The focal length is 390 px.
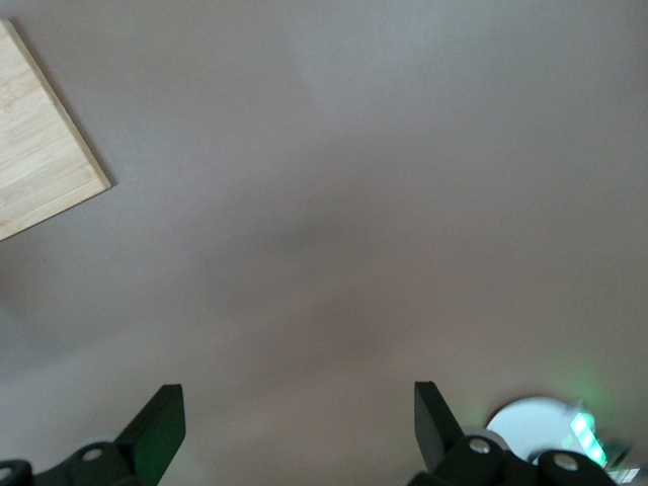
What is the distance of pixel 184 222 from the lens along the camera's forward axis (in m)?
0.59

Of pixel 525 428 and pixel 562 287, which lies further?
pixel 525 428

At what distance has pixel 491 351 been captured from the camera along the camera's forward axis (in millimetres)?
614

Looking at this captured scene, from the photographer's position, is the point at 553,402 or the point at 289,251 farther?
the point at 553,402

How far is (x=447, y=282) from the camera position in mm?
579

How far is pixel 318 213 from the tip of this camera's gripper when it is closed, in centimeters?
41.1

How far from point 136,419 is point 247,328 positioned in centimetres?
53.4

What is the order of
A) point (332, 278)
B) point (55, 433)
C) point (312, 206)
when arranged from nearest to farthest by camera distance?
point (312, 206)
point (332, 278)
point (55, 433)

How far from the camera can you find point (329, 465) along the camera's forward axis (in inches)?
29.22

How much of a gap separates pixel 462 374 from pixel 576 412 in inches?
7.79

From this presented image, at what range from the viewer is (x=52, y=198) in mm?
579

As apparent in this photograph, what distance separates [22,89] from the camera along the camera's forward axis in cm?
52.3

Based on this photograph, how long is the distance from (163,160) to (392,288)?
382mm

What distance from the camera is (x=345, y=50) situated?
482mm

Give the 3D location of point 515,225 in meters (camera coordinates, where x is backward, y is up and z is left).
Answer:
(-0.537, 0.027, -0.261)

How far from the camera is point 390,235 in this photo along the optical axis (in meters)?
0.56

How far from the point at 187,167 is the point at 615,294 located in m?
0.64

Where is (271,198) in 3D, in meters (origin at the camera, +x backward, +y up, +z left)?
(-0.562, 0.065, 0.078)

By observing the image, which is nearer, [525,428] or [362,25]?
[362,25]

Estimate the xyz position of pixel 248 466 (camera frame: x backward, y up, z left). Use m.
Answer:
(-0.767, -0.437, 0.154)

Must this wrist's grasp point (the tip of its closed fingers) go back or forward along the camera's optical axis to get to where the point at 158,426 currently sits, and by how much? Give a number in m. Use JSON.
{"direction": "back", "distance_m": 0.038}

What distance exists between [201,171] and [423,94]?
31.9 centimetres

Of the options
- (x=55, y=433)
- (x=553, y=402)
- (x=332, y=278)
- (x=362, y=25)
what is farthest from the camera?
(x=55, y=433)

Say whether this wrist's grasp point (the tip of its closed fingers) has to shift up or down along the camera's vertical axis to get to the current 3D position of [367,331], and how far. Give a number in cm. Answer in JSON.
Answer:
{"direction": "down", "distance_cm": 7.9}

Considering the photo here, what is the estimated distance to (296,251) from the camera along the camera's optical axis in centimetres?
58.6

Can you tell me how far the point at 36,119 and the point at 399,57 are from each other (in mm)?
497

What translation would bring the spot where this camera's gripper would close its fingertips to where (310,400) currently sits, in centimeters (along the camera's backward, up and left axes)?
(-52.3, -21.4, 1.8)
